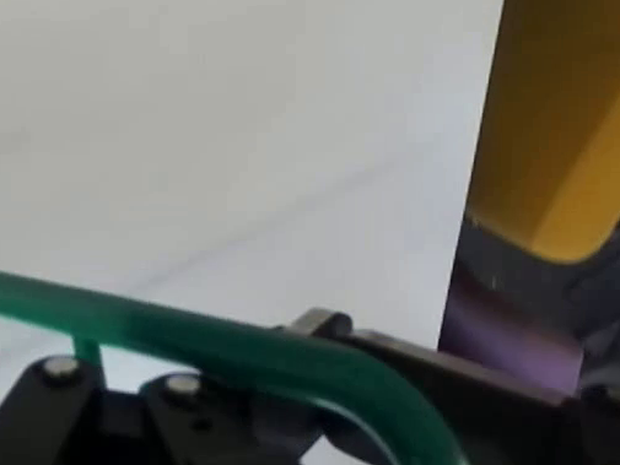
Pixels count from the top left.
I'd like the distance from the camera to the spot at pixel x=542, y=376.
108.0cm
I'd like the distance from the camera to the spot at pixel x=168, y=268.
53.6cm
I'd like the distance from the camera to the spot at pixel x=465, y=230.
238.6cm
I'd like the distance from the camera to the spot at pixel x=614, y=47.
74.6cm
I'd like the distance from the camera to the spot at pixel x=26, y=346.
49.9cm
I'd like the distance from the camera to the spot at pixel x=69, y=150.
41.9cm
